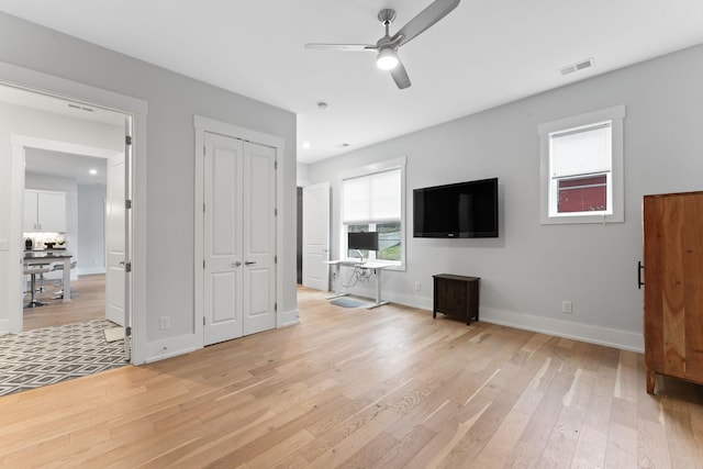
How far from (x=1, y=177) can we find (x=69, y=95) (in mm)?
2472

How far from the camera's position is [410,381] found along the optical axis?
2.54 meters

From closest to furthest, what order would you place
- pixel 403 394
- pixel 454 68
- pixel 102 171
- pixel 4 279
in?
pixel 403 394 < pixel 454 68 < pixel 4 279 < pixel 102 171

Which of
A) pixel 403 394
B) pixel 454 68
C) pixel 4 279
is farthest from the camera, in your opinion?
pixel 4 279

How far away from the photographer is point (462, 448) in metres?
1.76

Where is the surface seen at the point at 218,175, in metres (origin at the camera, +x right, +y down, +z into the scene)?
(-1.56, -0.69, 3.49)

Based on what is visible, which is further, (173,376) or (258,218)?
(258,218)

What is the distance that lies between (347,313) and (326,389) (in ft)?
7.57

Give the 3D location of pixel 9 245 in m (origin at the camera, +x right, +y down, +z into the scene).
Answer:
(-4.42, 0.14, 3.87)

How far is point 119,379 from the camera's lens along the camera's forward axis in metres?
2.62

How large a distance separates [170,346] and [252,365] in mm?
956

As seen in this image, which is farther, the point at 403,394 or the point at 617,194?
the point at 617,194

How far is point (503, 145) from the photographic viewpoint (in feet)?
13.4

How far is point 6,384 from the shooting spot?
98.4 inches

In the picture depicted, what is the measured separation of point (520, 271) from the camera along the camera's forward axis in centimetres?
394

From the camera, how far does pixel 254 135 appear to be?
380 centimetres

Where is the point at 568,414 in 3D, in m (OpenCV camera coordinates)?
(1.50, 1.25, 2.08)

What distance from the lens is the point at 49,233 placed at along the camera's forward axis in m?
7.46

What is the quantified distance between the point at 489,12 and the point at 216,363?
389cm

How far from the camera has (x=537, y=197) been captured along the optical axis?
3787 mm

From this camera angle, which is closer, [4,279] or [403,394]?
[403,394]

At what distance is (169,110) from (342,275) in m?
4.29

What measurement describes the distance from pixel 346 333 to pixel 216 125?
9.62 feet
